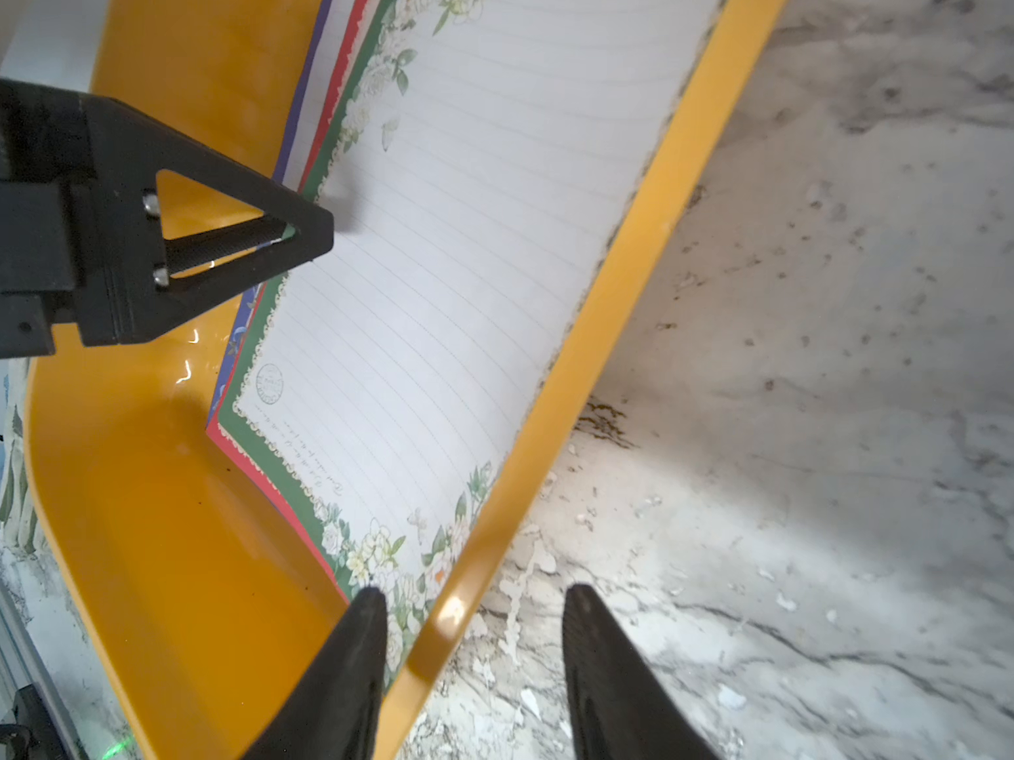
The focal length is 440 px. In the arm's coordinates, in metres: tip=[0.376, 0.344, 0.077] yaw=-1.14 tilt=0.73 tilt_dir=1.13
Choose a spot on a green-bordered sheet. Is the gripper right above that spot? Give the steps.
Green-bordered sheet: at (444, 245)
Going straight down, the gripper lands at: (465, 615)
Offset right in the picture ≈ -0.037 m
Offset up in the picture ≈ 0.096 m
Picture right, in the arm's axes = (cos(yaw), sin(yaw)) = (cos(-1.14), sin(-1.14)) = (0.418, -0.909)
Picture up, in the arm's axes = (-sin(yaw), cos(yaw)) = (0.909, 0.418)
Move = offset right × picture right + offset up × picture up = -0.037 × (0.418, -0.909) + 0.096 × (0.909, 0.418) = (0.072, 0.074) m
Target = tip + move = (0.376, 0.344) + (0.072, 0.074) = (0.448, 0.418) m
Distance to move = √(0.072² + 0.074²) = 0.103 m
Lined up (within 0.02 m)? 0.103 ≥ 0.02, so no
